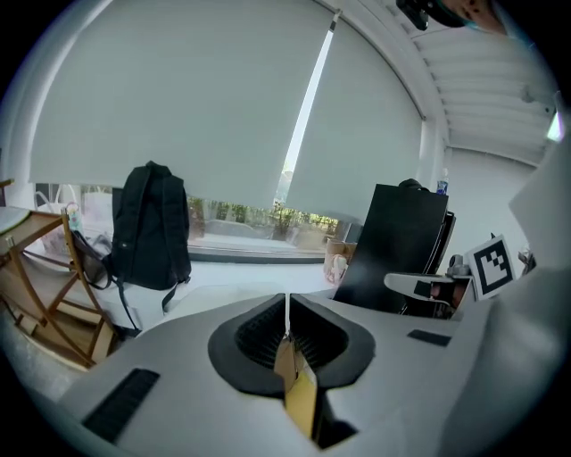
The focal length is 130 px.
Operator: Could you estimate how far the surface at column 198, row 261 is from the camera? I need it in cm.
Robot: ~66.9 cm
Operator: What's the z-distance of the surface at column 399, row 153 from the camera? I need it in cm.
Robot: ~101.9 cm
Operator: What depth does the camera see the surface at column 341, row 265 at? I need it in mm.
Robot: ~802 mm
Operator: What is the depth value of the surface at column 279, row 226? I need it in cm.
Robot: ~101.1 cm
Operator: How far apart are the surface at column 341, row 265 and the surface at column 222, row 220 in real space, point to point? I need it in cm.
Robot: ~81.4 cm
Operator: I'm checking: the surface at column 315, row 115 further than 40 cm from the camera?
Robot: yep
